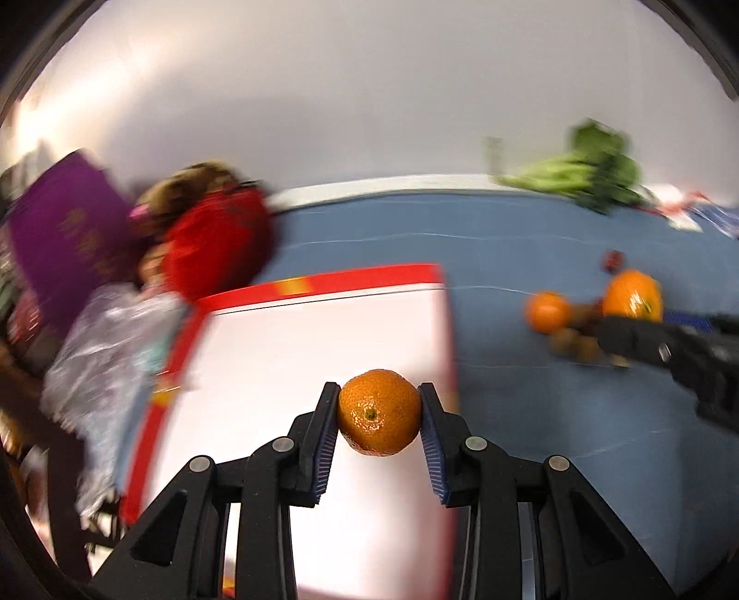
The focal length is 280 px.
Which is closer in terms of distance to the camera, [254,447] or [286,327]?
[254,447]

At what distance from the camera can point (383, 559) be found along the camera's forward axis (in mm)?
120

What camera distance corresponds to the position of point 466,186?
1.056ft

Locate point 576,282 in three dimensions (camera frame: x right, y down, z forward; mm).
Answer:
(180, -32, 209)

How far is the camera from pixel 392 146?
0.34 metres

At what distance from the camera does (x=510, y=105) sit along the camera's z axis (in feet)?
0.82

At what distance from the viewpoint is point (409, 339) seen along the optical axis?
0.706 feet

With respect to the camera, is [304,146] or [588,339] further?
[304,146]

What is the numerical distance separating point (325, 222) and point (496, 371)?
0.866 ft

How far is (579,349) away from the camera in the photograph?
0.17 meters

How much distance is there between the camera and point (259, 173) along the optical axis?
0.40 metres

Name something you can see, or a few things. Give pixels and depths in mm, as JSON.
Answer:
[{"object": "red-rimmed box", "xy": [323, 277], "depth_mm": 248}, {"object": "small orange", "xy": [379, 412], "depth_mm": 93}]

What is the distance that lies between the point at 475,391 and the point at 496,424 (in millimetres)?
28

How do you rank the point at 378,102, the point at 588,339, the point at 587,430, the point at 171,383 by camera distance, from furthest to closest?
the point at 378,102, the point at 171,383, the point at 588,339, the point at 587,430

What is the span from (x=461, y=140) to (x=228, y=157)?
0.37m

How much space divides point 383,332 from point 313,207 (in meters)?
0.24

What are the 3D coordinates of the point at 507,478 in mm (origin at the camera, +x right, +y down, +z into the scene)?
(35, 42, 60)

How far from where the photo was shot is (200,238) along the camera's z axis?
26.9 centimetres
